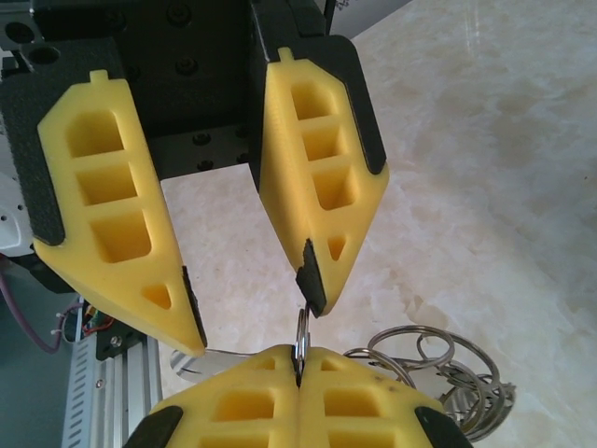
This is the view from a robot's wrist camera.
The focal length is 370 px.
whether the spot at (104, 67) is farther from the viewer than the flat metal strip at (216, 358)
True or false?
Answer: False
